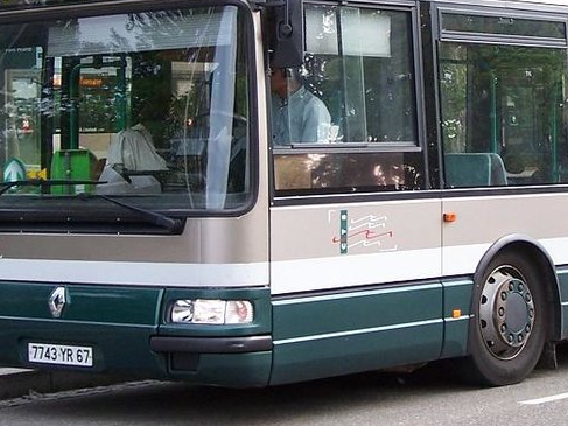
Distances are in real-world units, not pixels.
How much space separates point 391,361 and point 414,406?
47cm

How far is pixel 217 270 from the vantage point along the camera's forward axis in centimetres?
856

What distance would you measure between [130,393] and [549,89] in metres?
3.75

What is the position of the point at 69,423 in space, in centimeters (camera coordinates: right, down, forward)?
(-133, 130, 946)

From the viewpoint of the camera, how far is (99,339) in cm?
897

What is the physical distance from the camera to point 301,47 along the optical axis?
8708 mm

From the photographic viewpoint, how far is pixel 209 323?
860 cm

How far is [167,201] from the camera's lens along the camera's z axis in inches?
345

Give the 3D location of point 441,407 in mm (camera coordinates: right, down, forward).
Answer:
(1038, 1283, 9741)

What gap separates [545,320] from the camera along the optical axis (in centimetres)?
1079

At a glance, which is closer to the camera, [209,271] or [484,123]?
[209,271]

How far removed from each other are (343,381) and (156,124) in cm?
308

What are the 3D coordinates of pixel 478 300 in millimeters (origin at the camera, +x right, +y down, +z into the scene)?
(1338, 605, 10108)

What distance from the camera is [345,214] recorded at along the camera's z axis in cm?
918

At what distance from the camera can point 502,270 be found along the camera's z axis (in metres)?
10.4

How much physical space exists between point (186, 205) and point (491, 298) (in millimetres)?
2611

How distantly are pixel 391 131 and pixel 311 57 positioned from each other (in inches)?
31.6

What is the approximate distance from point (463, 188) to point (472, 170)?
183 millimetres

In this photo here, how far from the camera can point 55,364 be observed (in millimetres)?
9207

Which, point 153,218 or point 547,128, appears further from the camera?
point 547,128
